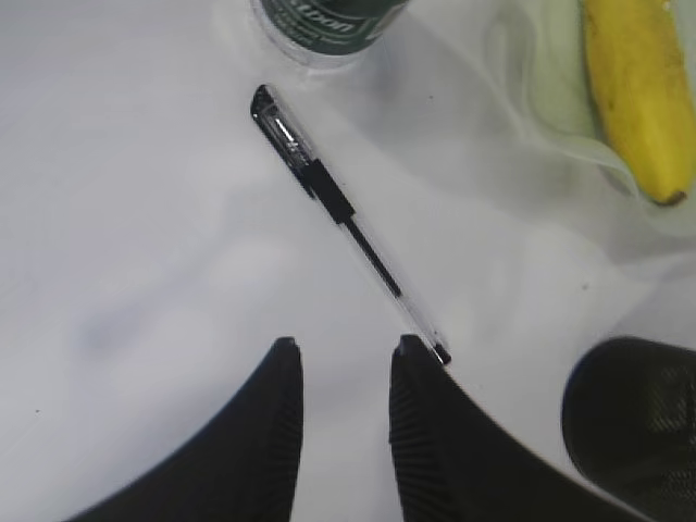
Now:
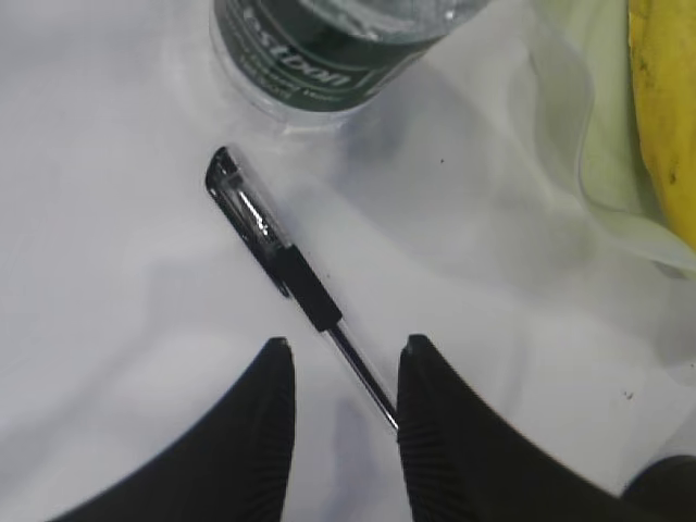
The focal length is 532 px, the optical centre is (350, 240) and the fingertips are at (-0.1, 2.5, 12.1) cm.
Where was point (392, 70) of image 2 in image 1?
[382, 18]
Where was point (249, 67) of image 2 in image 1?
[281, 22]
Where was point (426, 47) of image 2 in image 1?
out of view
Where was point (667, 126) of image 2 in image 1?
[607, 65]
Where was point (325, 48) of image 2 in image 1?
[336, 5]
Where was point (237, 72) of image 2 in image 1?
[272, 26]
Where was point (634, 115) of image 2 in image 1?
[585, 57]
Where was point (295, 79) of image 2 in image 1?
[315, 29]
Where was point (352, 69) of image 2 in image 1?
[355, 18]
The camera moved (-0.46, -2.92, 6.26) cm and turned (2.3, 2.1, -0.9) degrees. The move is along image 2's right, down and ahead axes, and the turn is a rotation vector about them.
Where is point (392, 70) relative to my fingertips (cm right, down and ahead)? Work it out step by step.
Match in image 1: (382, 18)
Lens distortion: small, but the shift is too small to rely on once the turn is undone
Depth by eye ≈ 13.3 cm
Right of the camera = (x − centre x) × depth / focal length = (392 − 350) × 13.3 / 532 = 1.1 cm
Down from the camera = (y − centre y) × depth / focal length = (70 − 240) × 13.3 / 532 = -4.2 cm
Offset = (right, down, depth) − fingertips = (1.1, -4.2, 13.3) − (-0.1, 2.5, 12.1) = (1.2, -6.7, 1.2) cm
If I closed now, would that point be between the fingertips? no
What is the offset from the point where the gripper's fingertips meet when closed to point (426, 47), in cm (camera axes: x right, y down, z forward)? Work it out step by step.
Match in image 1: out of view, so can't triangulate
Depth by eye ≈ 12.2 cm
Right of the camera = (x − centre x) × depth / focal length = (426 − 350) × 12.2 / 532 = 1.7 cm
Down from the camera = (y − centre y) × depth / focal length = (47 − 240) × 12.2 / 532 = -4.4 cm
Offset = (right, down, depth) − fingertips = (1.7, -4.4, 12.2) − (-0.1, 2.5, 12.1) = (1.8, -6.9, 0.1) cm
If I closed now, would that point be between the fingertips? no
